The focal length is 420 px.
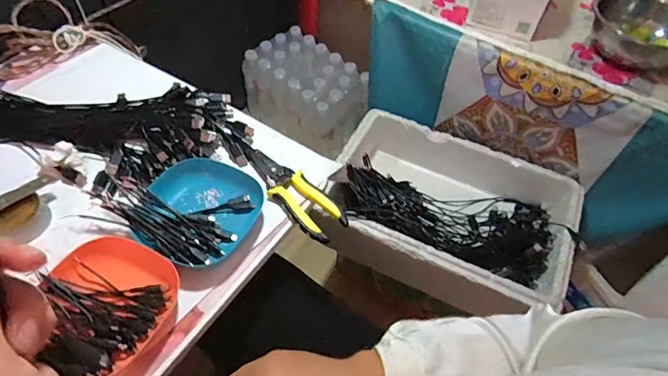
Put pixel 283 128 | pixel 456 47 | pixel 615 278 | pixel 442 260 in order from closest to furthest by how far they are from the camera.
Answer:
pixel 442 260
pixel 456 47
pixel 615 278
pixel 283 128

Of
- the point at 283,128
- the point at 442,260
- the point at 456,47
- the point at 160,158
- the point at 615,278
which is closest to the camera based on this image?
the point at 160,158

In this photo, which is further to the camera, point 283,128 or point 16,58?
point 283,128

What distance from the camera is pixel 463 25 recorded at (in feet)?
2.52

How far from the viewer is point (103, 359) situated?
41.3cm

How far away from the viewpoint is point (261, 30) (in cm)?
119.0

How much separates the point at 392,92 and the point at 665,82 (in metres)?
0.46

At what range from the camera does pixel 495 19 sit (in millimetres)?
734

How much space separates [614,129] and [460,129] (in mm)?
265

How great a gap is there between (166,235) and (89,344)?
5.27 inches

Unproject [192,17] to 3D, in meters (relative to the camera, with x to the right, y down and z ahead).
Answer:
(-0.372, -0.448, 1.117)

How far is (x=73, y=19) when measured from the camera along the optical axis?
2.387 ft

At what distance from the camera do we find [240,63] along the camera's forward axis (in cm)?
121.4

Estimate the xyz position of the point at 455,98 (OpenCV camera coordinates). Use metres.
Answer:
(0.236, -0.174, 0.825)

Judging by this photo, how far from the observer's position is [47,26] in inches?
28.05

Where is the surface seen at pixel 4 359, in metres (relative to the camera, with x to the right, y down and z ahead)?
(-0.143, 0.074, 0.184)

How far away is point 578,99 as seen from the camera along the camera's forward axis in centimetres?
69.4

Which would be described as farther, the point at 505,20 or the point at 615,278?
the point at 615,278

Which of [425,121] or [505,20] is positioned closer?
[505,20]

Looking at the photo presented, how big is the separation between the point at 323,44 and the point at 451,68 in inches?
20.99

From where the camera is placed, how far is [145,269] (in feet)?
1.57

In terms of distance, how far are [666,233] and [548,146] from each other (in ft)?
0.84

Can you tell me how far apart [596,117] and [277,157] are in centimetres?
52.7
